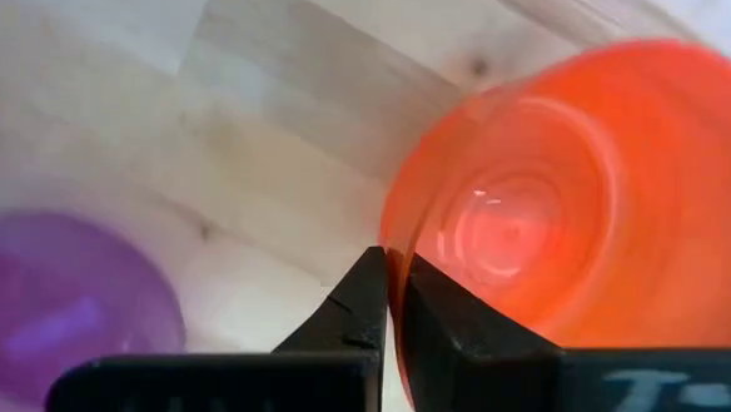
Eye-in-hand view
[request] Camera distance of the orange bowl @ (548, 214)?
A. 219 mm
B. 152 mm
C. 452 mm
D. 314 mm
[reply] B
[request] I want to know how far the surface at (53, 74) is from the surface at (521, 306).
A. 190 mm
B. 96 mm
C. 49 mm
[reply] A
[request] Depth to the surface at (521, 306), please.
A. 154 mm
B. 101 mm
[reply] A
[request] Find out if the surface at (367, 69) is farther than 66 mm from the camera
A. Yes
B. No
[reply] A
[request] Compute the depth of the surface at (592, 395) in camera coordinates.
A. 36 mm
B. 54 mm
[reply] A
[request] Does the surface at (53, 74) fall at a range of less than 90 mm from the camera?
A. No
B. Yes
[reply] A
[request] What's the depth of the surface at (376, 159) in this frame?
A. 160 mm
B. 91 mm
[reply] A
